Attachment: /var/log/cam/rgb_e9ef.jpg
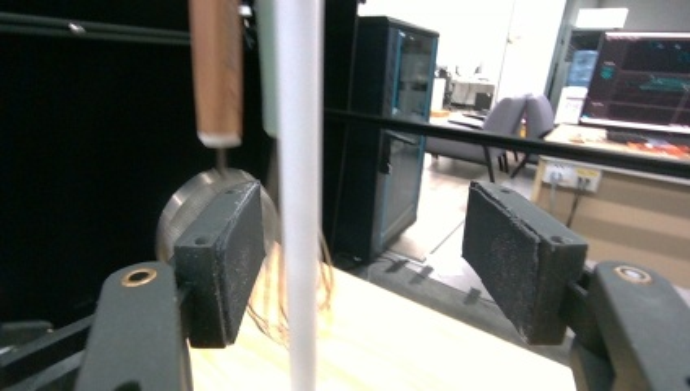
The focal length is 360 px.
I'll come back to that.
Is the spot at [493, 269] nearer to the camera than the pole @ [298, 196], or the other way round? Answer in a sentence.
That's the spot at [493, 269].

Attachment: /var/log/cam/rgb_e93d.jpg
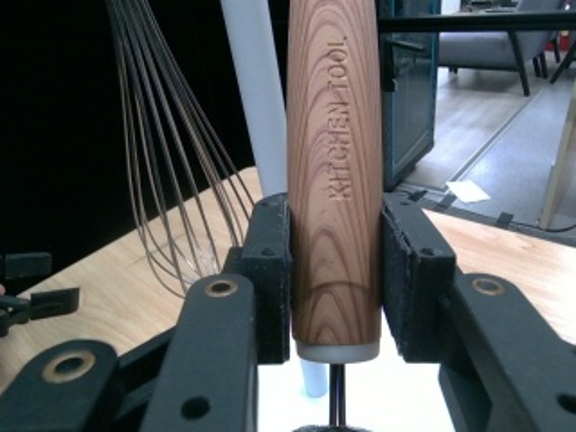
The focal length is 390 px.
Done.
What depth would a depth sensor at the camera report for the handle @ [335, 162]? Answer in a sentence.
The depth is 93 mm.

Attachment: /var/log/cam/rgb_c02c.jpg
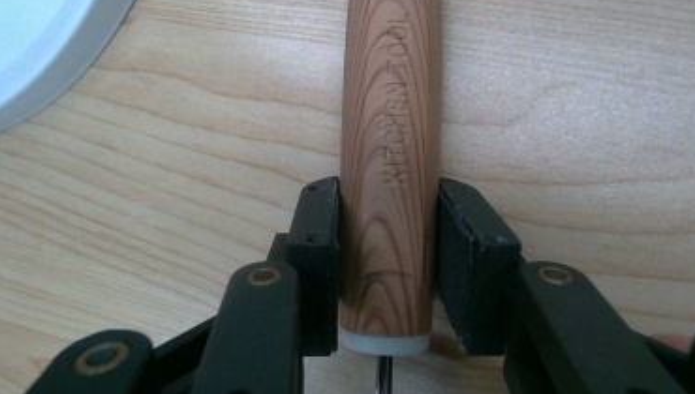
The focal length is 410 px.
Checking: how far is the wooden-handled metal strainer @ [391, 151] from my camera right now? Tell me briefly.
Approximately 86 mm.

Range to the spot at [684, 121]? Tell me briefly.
About 92 mm from the camera.

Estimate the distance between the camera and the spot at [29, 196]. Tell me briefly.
Approximately 155 mm.

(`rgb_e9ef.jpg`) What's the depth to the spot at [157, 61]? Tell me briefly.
Around 1074 mm.

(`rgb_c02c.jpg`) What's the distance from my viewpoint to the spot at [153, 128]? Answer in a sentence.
Its depth is about 138 mm.

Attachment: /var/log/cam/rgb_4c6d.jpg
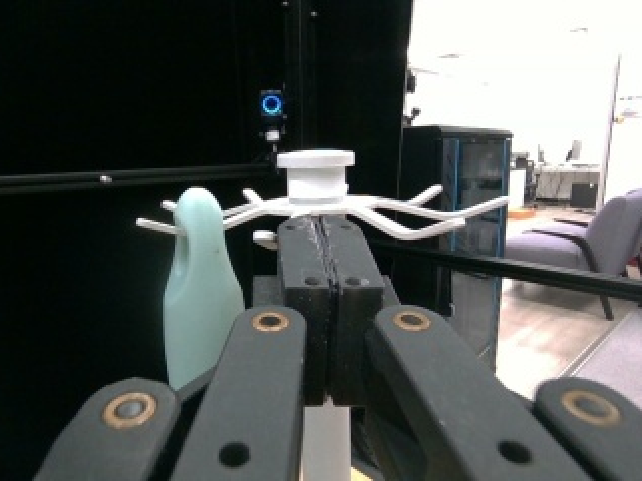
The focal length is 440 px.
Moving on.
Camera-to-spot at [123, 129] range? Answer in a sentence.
The spot at [123, 129] sits about 1062 mm away.

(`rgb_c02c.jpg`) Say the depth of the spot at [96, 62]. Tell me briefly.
Approximately 144 mm.

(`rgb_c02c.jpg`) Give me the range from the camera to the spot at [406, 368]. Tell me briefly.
Estimated at 116 mm.

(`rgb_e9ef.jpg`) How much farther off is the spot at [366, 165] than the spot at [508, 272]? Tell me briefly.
1474 mm farther.

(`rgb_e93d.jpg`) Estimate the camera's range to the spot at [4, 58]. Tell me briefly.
Roughly 947 mm.

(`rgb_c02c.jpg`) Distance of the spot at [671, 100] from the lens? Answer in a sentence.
I'd say 93 mm.

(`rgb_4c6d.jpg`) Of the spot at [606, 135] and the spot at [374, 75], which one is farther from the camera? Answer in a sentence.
The spot at [606, 135] sits farther back.

